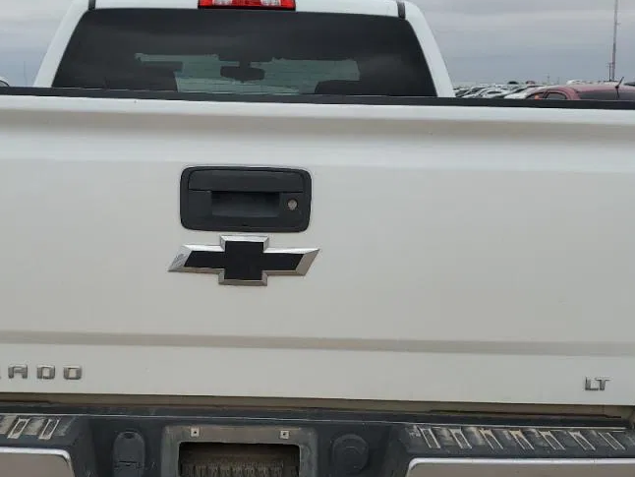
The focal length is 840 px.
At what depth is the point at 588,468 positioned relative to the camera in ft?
6.91

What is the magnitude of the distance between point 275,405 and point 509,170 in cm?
86

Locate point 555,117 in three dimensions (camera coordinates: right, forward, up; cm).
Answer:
(59, 216, 30)

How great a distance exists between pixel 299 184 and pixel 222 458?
0.77m

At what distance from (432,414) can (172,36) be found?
216cm

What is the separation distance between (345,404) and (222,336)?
0.38m

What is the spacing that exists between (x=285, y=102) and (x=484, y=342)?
800 millimetres

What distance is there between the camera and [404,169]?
83.5 inches

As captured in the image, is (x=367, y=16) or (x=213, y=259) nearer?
(x=213, y=259)

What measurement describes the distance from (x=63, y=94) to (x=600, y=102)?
4.38 feet

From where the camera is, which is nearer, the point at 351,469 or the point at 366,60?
the point at 351,469

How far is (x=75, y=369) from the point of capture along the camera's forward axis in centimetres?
215

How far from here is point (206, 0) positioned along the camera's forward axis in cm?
353

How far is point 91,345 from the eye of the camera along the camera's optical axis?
2135mm

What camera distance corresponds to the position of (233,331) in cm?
214

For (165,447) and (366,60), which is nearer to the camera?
(165,447)

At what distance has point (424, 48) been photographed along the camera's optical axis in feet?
12.4

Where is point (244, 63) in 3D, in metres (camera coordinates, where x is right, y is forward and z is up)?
(-0.33, 3.76, 0.79)

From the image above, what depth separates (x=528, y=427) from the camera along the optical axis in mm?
2236

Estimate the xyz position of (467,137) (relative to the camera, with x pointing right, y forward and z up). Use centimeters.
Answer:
(37, 216, 26)

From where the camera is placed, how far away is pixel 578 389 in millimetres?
2241
